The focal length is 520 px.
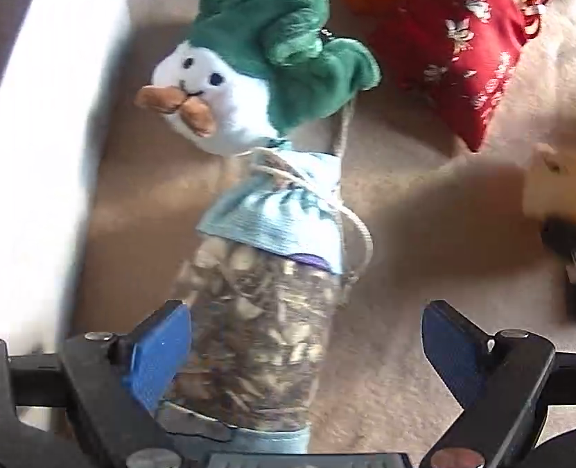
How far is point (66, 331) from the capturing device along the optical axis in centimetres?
19.4

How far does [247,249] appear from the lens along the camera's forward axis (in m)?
0.175

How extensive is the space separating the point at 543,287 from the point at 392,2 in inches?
6.59

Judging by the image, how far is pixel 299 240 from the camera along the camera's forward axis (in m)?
0.182

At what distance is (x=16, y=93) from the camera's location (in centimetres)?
11.2

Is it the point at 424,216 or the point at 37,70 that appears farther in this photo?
the point at 424,216

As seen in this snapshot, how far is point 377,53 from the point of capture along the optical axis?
229 millimetres

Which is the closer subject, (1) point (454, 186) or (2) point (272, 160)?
(2) point (272, 160)

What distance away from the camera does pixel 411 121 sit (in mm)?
251

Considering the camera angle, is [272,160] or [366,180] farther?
[366,180]

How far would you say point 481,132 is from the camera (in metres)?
0.240

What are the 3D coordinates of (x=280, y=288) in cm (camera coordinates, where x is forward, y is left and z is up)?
(17.8, 0.3, -1.9)

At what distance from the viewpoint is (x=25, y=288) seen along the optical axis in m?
0.141

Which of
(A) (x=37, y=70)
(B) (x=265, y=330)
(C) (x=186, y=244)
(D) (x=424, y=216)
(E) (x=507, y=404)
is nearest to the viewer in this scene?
(E) (x=507, y=404)

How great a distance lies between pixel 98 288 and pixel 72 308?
0.047 feet

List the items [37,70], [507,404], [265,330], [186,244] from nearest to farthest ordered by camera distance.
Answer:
[507,404] < [37,70] < [265,330] < [186,244]

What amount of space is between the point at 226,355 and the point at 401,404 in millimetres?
94

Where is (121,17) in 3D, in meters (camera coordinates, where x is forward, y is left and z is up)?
(0.203, 0.074, 0.093)

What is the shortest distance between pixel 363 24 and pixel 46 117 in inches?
7.09

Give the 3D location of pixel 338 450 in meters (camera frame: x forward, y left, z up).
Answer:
(0.214, -0.021, -0.096)

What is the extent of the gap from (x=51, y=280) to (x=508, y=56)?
0.230 meters

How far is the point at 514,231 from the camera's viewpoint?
24.9cm

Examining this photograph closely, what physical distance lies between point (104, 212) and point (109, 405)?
15.4 cm
